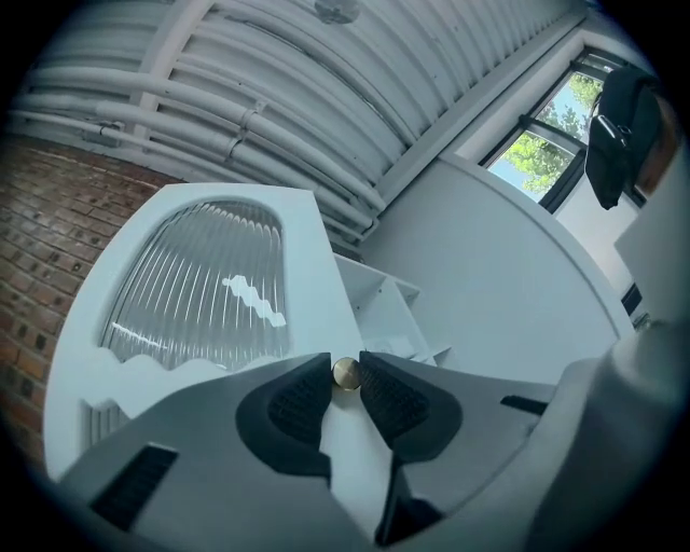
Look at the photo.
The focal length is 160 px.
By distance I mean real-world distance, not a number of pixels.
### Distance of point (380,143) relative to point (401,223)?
0.701 m

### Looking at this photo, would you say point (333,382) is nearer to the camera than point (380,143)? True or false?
true

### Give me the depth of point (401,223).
1.241 m

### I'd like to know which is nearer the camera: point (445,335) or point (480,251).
point (445,335)

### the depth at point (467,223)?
0.850 m

